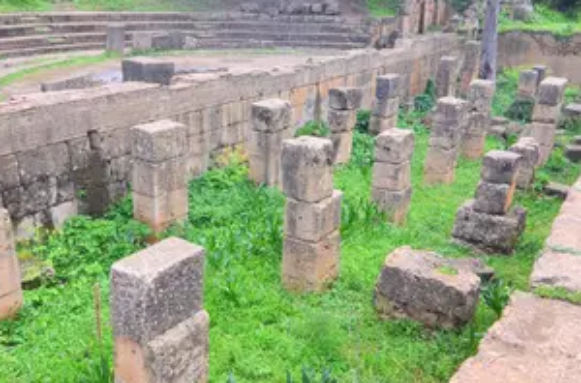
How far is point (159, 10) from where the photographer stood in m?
25.8

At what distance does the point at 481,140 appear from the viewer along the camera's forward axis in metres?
13.4

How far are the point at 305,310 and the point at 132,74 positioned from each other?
7.37m

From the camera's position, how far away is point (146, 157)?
7.54 meters

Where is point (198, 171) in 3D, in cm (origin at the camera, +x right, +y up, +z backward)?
(-158, 35, -1011)

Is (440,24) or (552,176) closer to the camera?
(552,176)

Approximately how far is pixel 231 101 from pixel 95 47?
411 inches

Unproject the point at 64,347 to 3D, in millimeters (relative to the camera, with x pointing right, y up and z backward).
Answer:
(-2125, -1464, -5497)

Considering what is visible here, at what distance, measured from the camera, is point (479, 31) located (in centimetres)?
2222

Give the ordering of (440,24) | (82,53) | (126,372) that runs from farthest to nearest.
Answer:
1. (440,24)
2. (82,53)
3. (126,372)

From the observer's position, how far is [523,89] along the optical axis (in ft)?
51.9

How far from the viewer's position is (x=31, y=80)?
1353 cm

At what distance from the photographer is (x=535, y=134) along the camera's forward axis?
42.5 ft

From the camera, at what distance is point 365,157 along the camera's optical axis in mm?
12496

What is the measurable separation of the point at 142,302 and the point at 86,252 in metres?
3.45

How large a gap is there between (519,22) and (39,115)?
20484 millimetres

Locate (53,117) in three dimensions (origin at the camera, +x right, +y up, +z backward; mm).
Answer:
(-3005, 941, -7399)

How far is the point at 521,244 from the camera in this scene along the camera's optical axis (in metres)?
8.49

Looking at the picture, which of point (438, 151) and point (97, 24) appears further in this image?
point (97, 24)

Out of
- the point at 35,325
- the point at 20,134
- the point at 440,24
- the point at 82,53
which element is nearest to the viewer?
the point at 35,325

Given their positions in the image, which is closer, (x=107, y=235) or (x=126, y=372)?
(x=126, y=372)

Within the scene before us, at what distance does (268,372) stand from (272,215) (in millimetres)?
3707

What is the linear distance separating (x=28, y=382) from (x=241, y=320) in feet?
6.88
